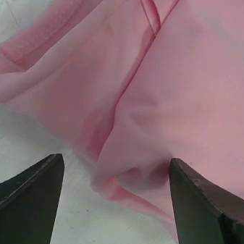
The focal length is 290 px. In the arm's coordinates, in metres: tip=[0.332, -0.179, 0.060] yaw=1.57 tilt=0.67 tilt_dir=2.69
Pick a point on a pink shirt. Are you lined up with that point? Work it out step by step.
Pink shirt: at (213, 77)
Spot straight below the gripper: (113, 161)
Gap right in the image ~ 0.061 m
Gap up in the image ~ 0.042 m
Image right, in the arm's axes = (cos(yaw), sin(yaw)) = (cos(1.57), sin(1.57)) = (0.001, 1.000)
Image up, in the arm's axes = (-sin(yaw), cos(yaw)) = (-1.000, 0.001)
Move = gap right * image right + gap up * image up = 0.061 * (0.001, 1.000) + 0.042 * (-1.000, 0.001) = (-0.042, 0.061) m
Goal = tip + move = (0.332, -0.179) + (-0.042, 0.061) = (0.290, -0.118) m
Distance to move = sqrt((-0.042)**2 + 0.061**2) = 0.074 m
Lined up (within 0.02 m)? 0.074 >= 0.02, so no
